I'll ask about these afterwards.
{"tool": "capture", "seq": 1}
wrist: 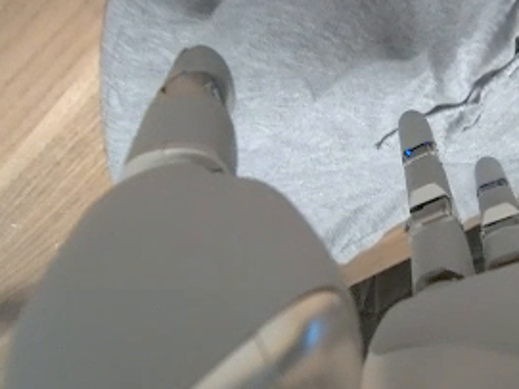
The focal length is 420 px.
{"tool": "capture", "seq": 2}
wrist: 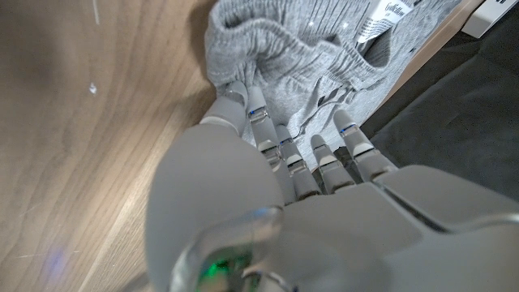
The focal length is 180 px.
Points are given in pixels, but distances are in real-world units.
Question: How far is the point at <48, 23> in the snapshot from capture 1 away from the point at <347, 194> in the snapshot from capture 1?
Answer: 24.8 cm

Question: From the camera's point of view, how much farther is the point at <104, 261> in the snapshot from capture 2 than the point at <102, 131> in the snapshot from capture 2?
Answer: 11.3 cm

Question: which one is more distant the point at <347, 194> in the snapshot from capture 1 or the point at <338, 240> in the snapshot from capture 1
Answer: the point at <338, 240> in the snapshot from capture 1

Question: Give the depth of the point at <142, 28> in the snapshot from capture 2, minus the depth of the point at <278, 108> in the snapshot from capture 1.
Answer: -16.6 cm

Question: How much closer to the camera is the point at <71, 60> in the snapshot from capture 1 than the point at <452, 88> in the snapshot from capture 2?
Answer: 27.8 cm

